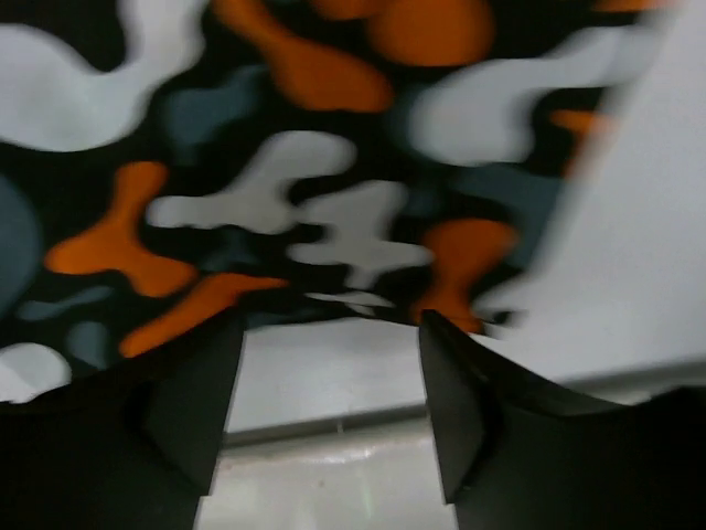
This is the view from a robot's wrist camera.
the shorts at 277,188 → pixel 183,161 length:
1.2 inches.
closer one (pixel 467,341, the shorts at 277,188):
Pixel 467,341.
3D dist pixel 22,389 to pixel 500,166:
9.0 inches.
